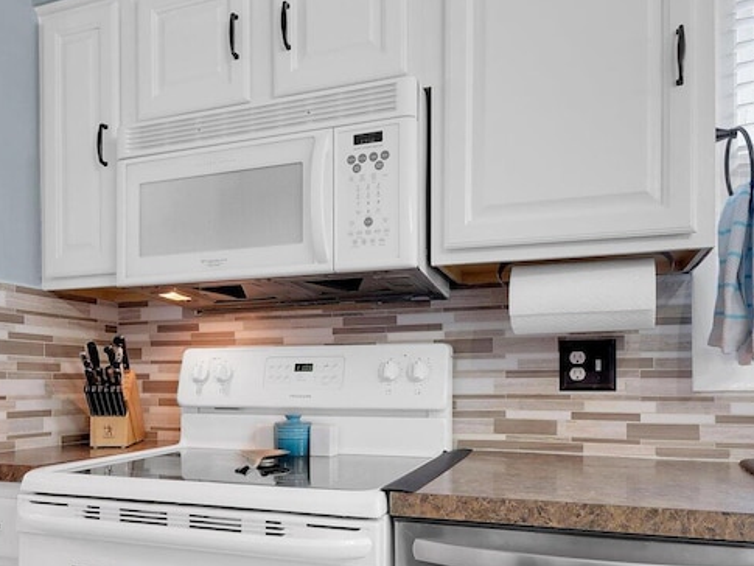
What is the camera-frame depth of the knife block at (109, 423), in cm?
208.2
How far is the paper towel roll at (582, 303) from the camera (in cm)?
158.5
